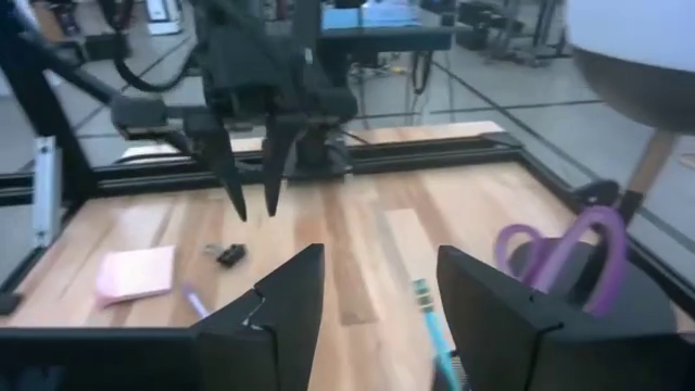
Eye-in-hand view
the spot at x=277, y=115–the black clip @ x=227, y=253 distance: 22.6 cm.
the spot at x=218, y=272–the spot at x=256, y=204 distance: 13.8 cm.
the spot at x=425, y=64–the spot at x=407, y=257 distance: 111.6 cm.
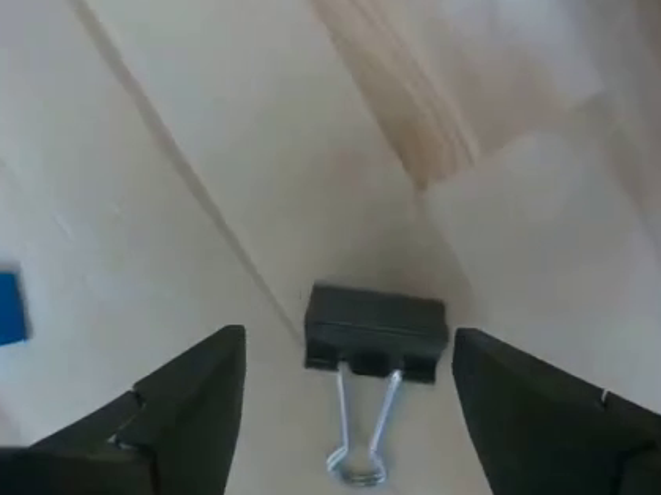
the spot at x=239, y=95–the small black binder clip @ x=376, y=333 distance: 6.4 cm.
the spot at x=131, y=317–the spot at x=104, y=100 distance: 5.7 cm.
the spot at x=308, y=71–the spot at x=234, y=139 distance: 2.3 cm.
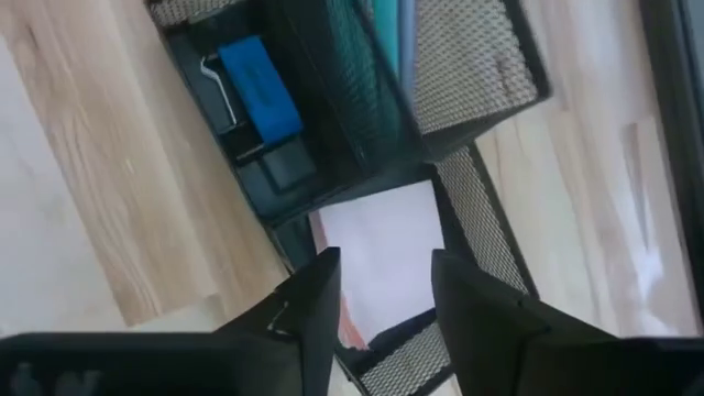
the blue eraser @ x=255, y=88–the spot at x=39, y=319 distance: 14.3 cm.
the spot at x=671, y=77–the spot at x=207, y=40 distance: 33.5 cm.
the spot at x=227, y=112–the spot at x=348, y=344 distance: 14.1 cm.
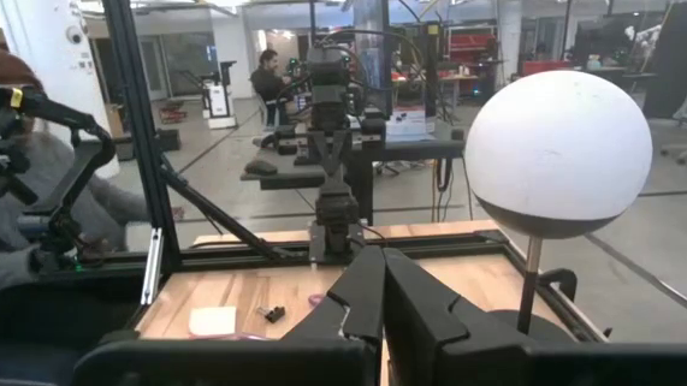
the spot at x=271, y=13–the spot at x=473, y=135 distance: 441.7 cm.
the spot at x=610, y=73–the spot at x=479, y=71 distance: 130.7 cm.
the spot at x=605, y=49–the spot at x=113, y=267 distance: 480.5 cm.
